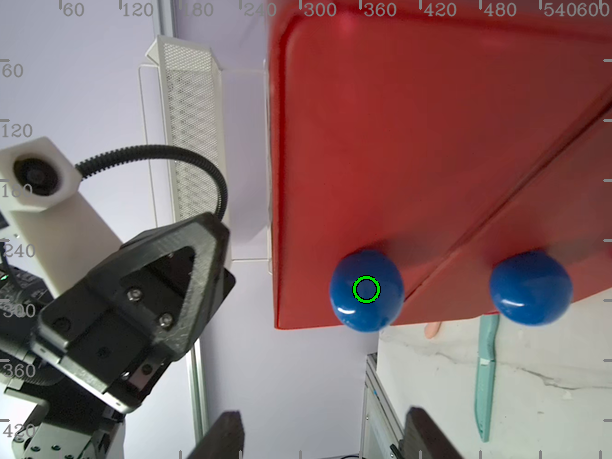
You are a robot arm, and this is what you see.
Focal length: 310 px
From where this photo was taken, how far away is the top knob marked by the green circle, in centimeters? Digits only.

11.5

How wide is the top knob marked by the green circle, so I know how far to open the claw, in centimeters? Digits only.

2.9

